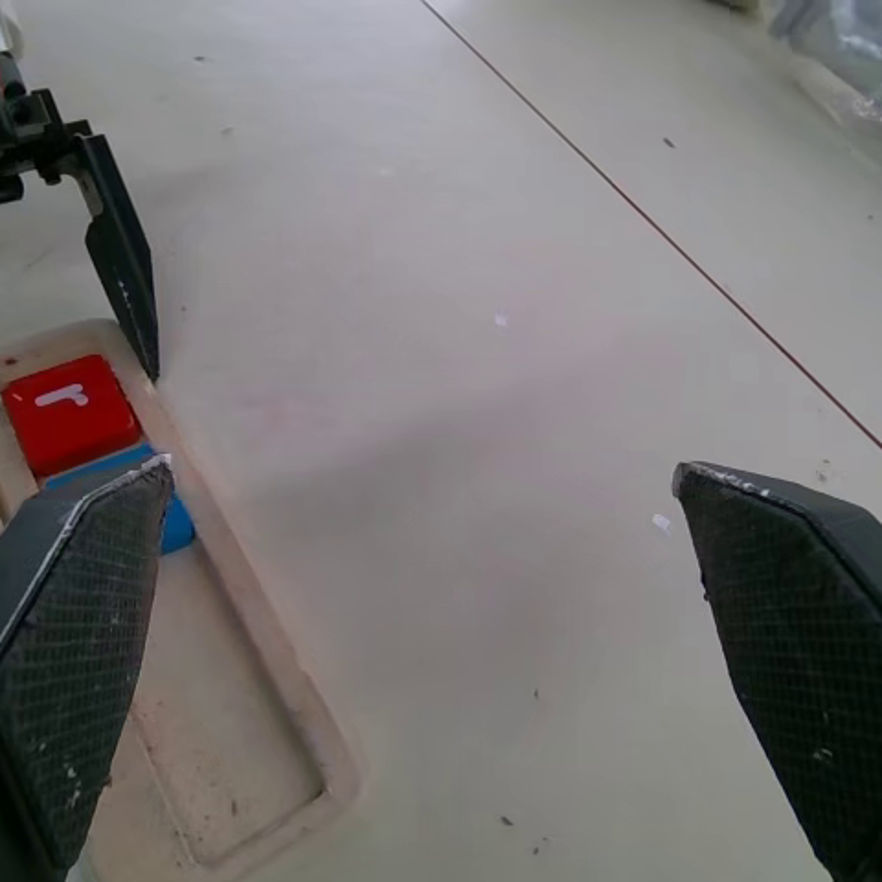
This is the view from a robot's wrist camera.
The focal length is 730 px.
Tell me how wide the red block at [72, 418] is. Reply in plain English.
I'd estimate 3.2 cm.
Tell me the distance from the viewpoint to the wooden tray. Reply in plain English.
17.0 cm or so.
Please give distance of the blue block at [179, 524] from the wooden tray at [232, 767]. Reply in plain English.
Straight line: 6.5 cm.
